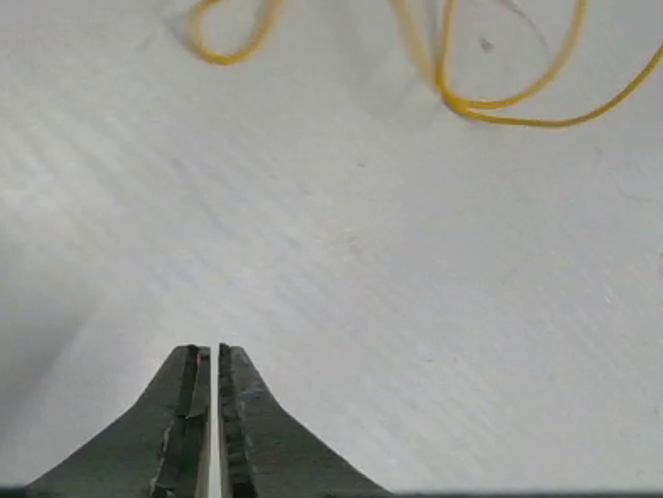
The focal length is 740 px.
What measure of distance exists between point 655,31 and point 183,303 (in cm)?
19.2

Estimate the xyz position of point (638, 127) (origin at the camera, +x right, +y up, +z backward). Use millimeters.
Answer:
(104, 42, -272)

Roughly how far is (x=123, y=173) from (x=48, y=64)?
3.1cm

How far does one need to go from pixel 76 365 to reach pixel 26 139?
5.6 centimetres

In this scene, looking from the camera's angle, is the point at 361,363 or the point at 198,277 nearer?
the point at 198,277

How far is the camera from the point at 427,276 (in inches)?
9.02

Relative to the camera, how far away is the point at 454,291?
23.6 centimetres

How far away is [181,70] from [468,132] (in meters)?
0.09

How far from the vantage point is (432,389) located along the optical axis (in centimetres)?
23.4

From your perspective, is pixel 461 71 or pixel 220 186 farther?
pixel 461 71

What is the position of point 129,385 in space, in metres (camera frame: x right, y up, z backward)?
(-0.052, -0.035, -0.182)

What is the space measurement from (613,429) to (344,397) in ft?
0.39

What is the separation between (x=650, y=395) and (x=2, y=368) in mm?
233

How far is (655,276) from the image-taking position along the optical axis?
0.933ft

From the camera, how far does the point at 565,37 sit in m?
0.25

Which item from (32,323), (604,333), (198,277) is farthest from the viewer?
(604,333)

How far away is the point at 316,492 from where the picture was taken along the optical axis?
0.08m

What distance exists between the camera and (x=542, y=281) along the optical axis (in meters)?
0.26

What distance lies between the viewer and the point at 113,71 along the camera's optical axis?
0.17 metres

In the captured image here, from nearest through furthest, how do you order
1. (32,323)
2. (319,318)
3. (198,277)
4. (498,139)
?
(32,323) < (198,277) < (319,318) < (498,139)

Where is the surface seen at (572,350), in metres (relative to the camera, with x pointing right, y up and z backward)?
(0.082, -0.035, -0.265)

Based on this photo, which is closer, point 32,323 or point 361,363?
point 32,323

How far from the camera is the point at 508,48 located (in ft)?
0.78
